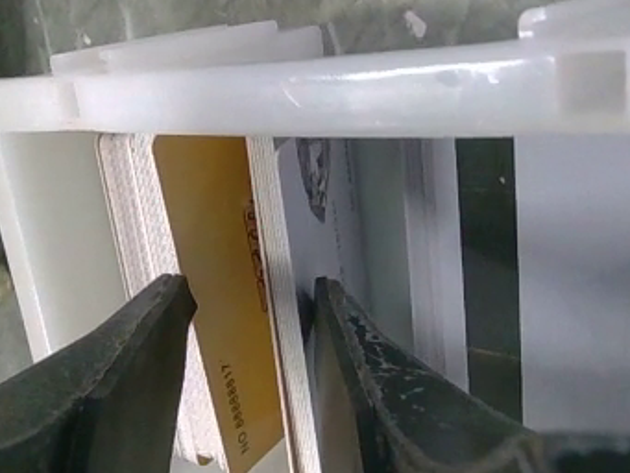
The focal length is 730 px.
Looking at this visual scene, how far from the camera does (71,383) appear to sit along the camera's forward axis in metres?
0.089

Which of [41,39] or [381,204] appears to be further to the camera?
[41,39]

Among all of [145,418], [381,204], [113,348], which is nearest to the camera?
[145,418]

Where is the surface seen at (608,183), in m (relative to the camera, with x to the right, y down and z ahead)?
(0.056, -0.010, 0.140)

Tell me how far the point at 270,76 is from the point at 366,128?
0.018 metres

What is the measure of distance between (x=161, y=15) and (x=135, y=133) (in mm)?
91

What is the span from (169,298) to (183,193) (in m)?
0.027

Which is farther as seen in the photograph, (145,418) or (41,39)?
(41,39)

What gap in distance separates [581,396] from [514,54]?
9.7cm

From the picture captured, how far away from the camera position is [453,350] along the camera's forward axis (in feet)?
0.578

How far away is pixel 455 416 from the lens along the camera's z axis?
0.081 m

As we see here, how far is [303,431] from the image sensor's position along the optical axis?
0.074 meters

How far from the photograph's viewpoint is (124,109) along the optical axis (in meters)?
0.122

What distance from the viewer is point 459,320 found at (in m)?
0.173

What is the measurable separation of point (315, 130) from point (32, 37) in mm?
187

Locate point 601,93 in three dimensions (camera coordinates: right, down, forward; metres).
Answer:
(0.032, -0.016, 0.082)

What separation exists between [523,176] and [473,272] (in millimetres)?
27

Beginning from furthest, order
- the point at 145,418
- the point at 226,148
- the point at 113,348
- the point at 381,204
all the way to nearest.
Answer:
the point at 381,204 → the point at 226,148 → the point at 113,348 → the point at 145,418

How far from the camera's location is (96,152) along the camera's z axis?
0.499ft

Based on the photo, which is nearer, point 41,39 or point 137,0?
point 137,0

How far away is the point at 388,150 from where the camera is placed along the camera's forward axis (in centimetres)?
16.9

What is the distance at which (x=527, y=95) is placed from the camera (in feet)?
0.286

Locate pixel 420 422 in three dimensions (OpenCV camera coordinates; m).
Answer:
(0.011, 0.020, 0.079)
